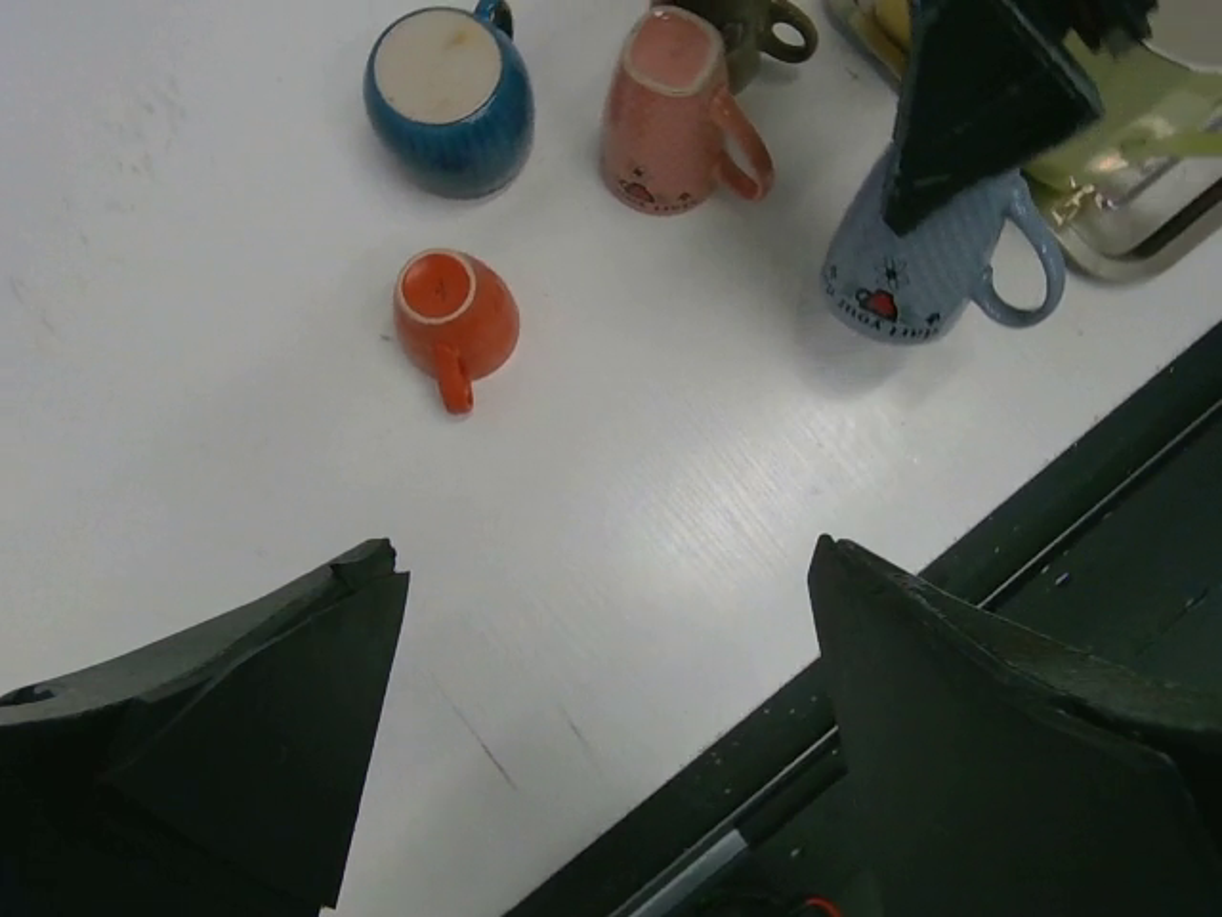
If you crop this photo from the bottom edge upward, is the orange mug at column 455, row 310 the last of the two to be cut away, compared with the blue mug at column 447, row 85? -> no
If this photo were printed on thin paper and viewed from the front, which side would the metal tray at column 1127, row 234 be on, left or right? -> right
